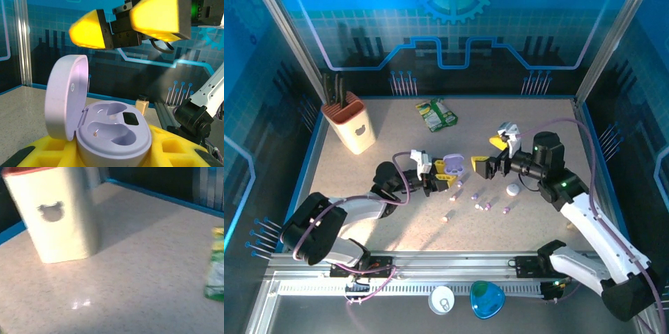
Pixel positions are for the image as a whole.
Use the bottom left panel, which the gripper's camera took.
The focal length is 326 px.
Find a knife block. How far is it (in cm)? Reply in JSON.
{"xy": [53, 211], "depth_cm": 58.5}
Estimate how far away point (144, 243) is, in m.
0.645
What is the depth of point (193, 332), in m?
0.464
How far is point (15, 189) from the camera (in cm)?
56.9
